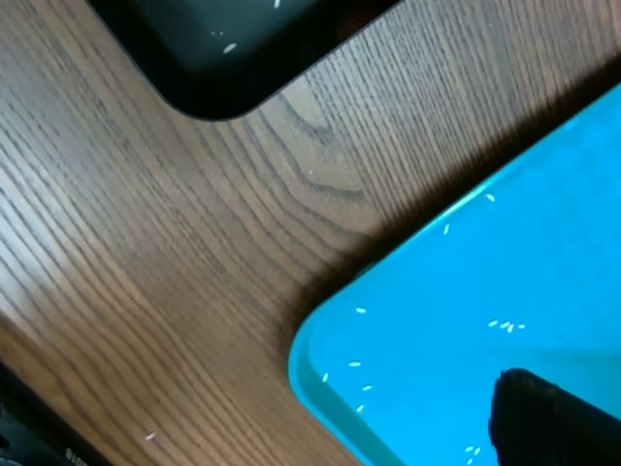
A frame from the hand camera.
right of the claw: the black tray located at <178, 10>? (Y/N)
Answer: N.
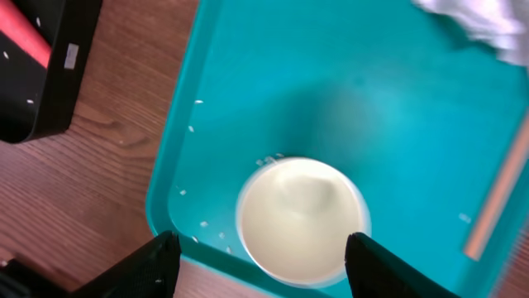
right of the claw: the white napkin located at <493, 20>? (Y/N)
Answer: Y.
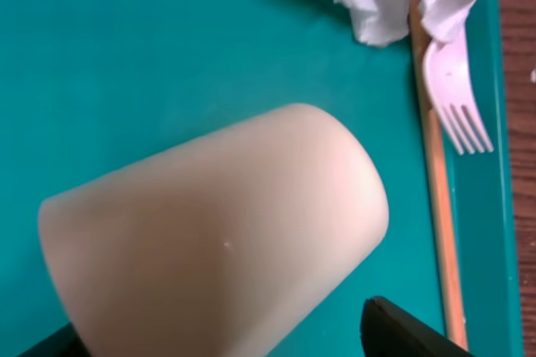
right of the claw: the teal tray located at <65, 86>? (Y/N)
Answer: N.
